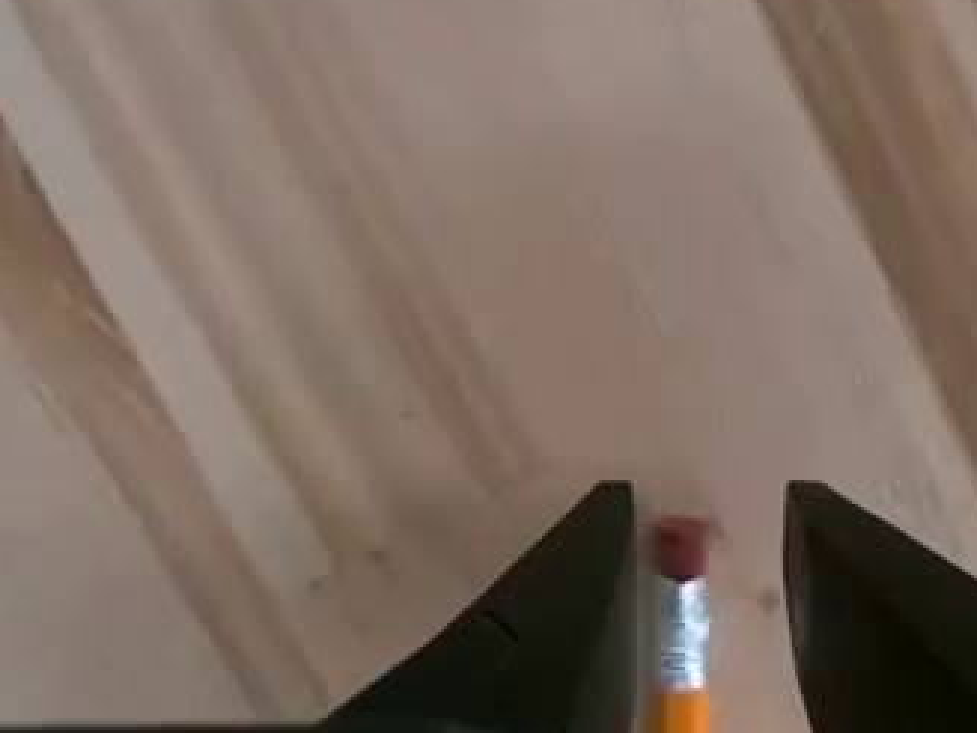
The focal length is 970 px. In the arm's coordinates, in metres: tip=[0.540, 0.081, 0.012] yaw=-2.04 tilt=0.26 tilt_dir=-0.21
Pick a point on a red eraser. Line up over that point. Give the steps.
Red eraser: at (683, 531)
Where the gripper would land: (722, 498)
Error right in the picture: about -0.004 m
Error up in the picture: about -0.004 m
Picture right, in the arm's axes = (cos(yaw), sin(yaw)) = (cos(-2.04), sin(-2.04)) = (-0.452, -0.892)
Picture up, in the arm's axes = (-sin(yaw), cos(yaw)) = (0.892, -0.452)
Move = error right * picture right + error up * picture up = -0.004 * (-0.452, -0.892) + (-0.004) * (0.892, -0.452) = (-0.002, 0.005) m
Target = tip + move = (0.540, 0.081) + (-0.002, 0.005) = (0.538, 0.086) m
Length of the move = sqrt((-0.002)^2 + 0.005^2) = 0.005 m
Lined up to begin with (within 0.02 m)? 0.005 < 0.02, so yes
